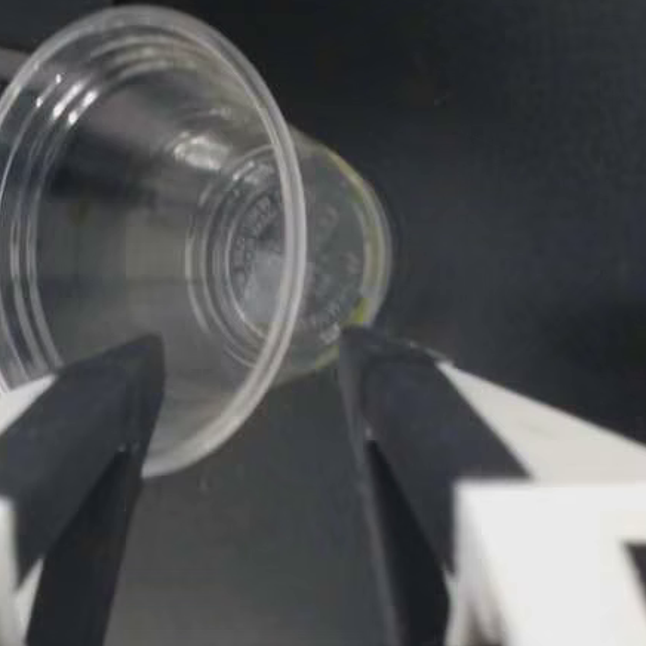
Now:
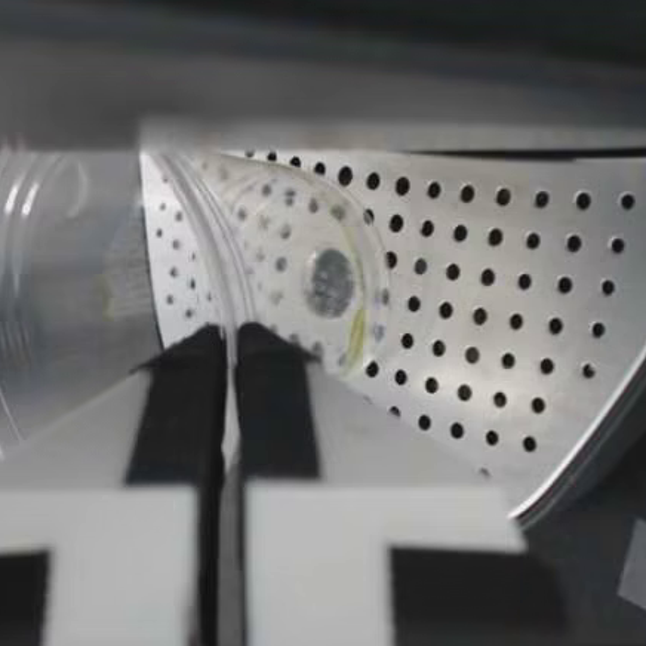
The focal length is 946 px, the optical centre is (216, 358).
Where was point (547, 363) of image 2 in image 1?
out of view
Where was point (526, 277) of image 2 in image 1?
out of view
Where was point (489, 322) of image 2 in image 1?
out of view
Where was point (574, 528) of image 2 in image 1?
out of view
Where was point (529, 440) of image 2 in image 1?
out of view
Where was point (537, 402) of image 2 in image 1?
out of view
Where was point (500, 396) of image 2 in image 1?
out of view
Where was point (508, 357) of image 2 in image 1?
out of view
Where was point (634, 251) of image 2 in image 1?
out of view
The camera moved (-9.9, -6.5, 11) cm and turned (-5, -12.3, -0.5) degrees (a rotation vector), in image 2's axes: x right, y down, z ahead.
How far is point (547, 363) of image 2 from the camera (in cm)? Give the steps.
Same point in image 1: out of view, so can't triangulate
Depth by eye ≈ 19.8 cm
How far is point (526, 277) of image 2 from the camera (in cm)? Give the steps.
Same point in image 1: out of view, so can't triangulate
Depth by eye ≈ 20.0 cm
